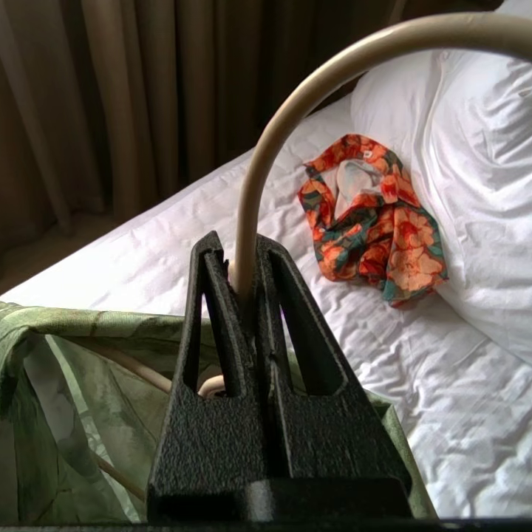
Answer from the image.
<question>Which vertical edge of the frame is the closest one to the orange floral garment at 373,213, left or right?</question>
<answer>Right.</answer>
<question>Tapping the orange floral garment at 373,213 on its right edge sends it which way, away from the centre or toward the centre of the image?</question>
<answer>Toward the centre.</answer>
